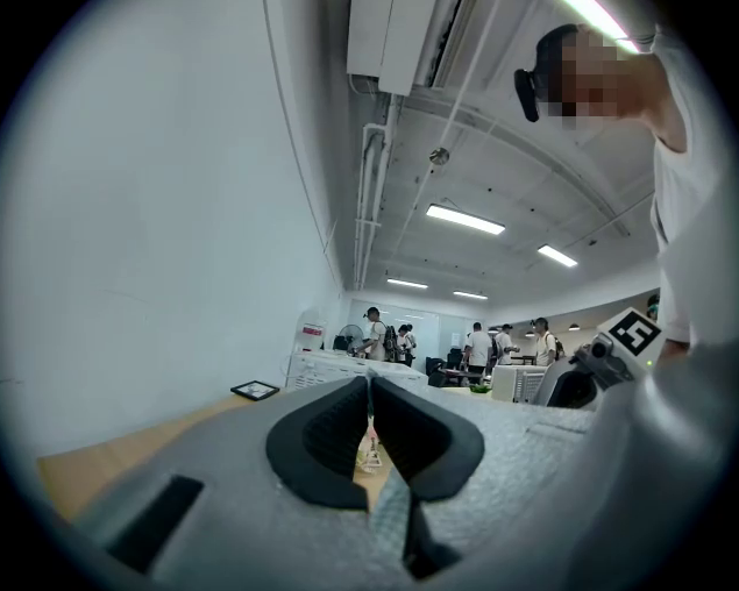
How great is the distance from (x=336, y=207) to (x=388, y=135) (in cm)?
137.8

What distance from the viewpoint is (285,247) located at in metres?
1.183

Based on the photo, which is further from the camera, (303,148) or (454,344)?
(454,344)

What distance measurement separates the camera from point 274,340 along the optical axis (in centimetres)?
122.8

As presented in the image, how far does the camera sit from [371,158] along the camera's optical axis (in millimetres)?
1476

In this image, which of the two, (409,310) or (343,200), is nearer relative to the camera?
(343,200)

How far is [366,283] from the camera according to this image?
524.6cm

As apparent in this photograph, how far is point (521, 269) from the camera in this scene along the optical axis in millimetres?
4322

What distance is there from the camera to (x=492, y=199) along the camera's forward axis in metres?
2.546

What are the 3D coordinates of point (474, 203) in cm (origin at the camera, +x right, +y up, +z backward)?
(194.2, 170.9, -274.4)

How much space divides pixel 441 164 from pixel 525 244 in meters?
3.585

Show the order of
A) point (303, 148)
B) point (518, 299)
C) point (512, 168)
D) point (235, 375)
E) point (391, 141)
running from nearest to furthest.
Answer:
1. point (235, 375)
2. point (303, 148)
3. point (391, 141)
4. point (512, 168)
5. point (518, 299)

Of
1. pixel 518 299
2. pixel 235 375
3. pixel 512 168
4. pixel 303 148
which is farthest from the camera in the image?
pixel 518 299

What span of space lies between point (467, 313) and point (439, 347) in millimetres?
1376

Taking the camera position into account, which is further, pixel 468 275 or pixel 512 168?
pixel 468 275

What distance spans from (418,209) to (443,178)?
880mm

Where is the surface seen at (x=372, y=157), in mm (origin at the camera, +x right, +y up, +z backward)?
(36, 1366, -1467)

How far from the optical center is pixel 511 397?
847 millimetres

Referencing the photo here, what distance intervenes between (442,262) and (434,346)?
2.528 m

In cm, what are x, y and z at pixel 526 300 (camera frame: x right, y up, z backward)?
(501.7, -19.0, -452.8)

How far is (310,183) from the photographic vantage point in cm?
128.2

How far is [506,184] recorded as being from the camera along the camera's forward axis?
215.4cm

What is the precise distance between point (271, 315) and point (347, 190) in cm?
251.3
